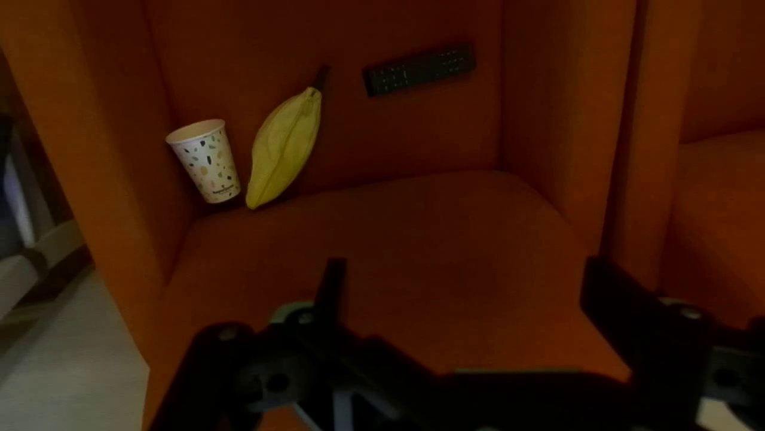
The real-world width of the remote is close to 4 cm.
In this image, the depth of the remote is roughly 71 cm.
The estimated length of the remote is 18 cm.
